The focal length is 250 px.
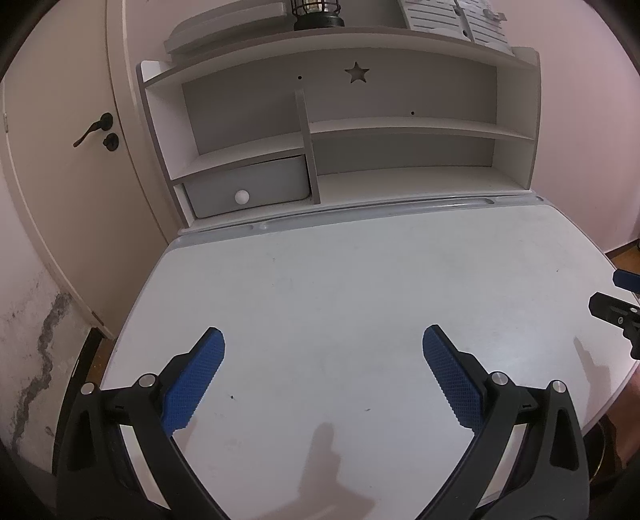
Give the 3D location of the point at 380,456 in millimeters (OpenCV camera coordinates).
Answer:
(42, 139, 130)

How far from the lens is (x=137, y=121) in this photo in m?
0.41

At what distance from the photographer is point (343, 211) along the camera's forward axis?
15.47 inches

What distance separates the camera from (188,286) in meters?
0.30

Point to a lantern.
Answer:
[315,12]

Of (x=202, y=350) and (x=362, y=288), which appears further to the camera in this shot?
(x=362, y=288)

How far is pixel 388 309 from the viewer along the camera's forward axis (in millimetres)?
234

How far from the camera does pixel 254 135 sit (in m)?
0.46

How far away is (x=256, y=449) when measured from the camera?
142 mm

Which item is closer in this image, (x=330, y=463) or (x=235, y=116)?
(x=330, y=463)

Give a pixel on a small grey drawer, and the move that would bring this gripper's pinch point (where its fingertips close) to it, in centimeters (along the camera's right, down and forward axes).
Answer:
(248, 187), offset (-12.7, -16.2, 27.5)

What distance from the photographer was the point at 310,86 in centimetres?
40.5

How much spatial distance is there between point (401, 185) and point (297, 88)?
28.8cm

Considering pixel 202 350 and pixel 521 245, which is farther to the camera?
pixel 521 245

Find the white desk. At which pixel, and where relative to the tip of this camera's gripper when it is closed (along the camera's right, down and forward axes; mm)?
(360, 280), offset (43, -13, 139)

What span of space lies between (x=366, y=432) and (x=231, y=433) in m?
0.11

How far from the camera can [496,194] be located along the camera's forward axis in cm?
38.9

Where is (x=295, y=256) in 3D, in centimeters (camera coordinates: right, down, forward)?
(-3.4, -0.6, 31.8)

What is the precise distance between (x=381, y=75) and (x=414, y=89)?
3.09 inches

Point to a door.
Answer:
(60, 140)

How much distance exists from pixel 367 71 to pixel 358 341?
49.5 cm
